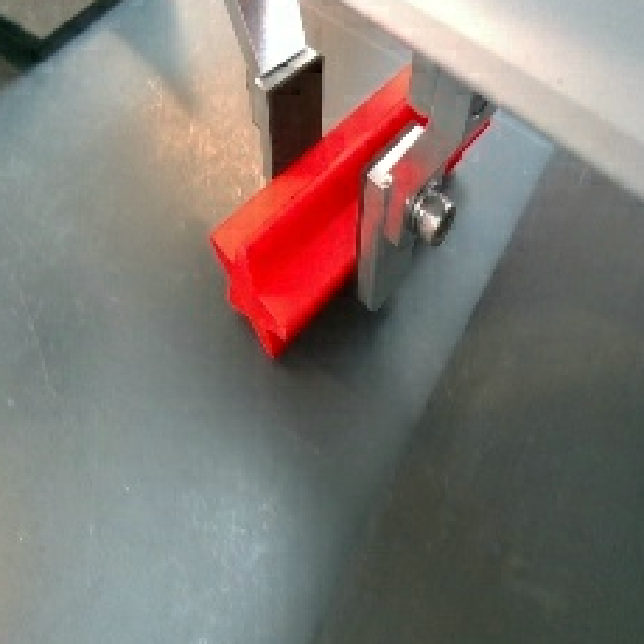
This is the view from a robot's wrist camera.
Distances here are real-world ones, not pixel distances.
The direct distance between the spot at (301, 603) and the spot at (4, 595) works out to 78 mm.
Judging by eye, the spot at (4, 485) is 123 mm from the camera.
Seen from the camera, the spot at (77, 152) lies at a depth of 175 mm.
The z-distance from the camera to the spot at (505, 242) is 165 mm.
